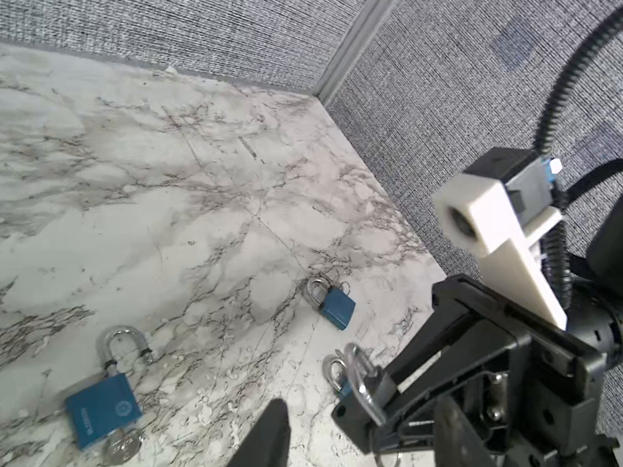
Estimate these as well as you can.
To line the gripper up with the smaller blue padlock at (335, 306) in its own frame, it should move 2.5 centimetres to the left and 20.2 centimetres down.
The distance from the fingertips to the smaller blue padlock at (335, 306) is 35.0 centimetres.
